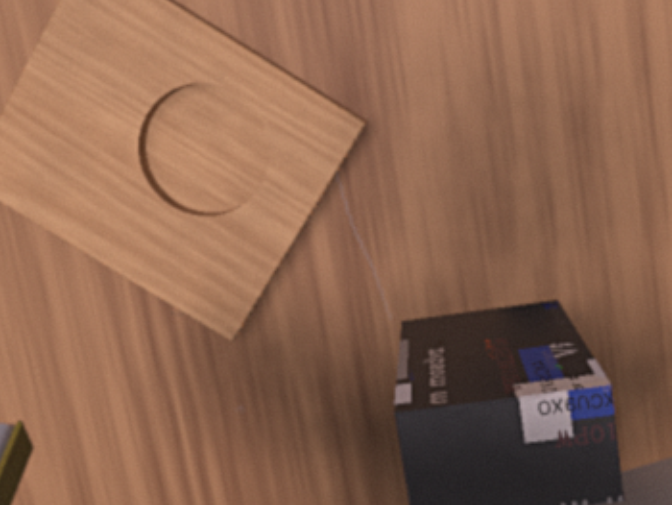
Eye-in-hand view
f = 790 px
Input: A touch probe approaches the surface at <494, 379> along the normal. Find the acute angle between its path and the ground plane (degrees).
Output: 0°
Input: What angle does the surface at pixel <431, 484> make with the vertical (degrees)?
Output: 90°
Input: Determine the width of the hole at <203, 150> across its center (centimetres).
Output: 4.0 cm
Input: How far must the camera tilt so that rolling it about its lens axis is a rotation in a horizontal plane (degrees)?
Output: 14°
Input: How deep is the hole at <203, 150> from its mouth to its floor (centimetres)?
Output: 0.7 cm
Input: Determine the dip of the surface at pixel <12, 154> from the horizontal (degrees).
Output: 0°
